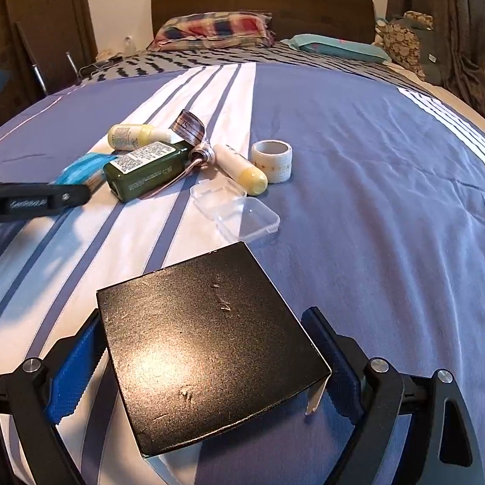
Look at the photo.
| the tape roll width across | 0.032 metres. |
| more distant: the flat black box or the tape roll | The tape roll. |
